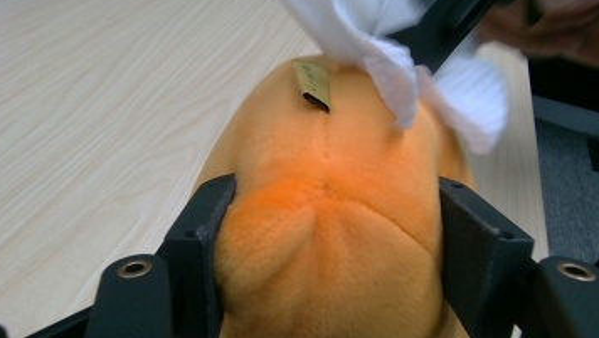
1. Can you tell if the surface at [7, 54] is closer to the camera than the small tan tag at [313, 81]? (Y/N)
N.
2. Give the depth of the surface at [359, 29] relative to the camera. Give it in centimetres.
10.1 centimetres.
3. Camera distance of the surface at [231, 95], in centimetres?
30.3 centimetres.
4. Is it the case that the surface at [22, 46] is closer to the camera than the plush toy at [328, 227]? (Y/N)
N.
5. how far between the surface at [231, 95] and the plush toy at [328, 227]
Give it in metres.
0.247 metres.
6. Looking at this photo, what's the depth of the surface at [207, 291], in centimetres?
7.1 centimetres.
